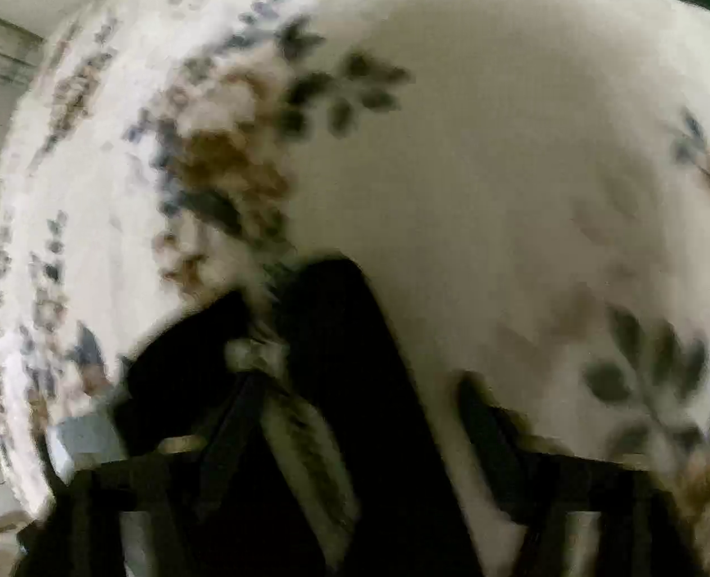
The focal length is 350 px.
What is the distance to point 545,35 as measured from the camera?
4.81 inches

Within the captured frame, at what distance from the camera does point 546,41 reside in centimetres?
12.2

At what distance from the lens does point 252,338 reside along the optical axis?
171mm

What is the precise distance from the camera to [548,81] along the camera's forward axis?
122 millimetres

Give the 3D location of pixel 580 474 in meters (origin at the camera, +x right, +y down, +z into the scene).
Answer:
(0.050, 0.041, 0.057)

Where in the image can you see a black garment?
(339, 354)

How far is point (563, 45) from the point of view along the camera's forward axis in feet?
0.389

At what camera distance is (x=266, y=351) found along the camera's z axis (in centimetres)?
16.8

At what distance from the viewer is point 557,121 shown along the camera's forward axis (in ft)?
0.398

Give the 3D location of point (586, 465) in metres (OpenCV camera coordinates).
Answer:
(0.052, 0.040, 0.058)

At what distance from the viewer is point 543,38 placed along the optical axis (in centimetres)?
12.2
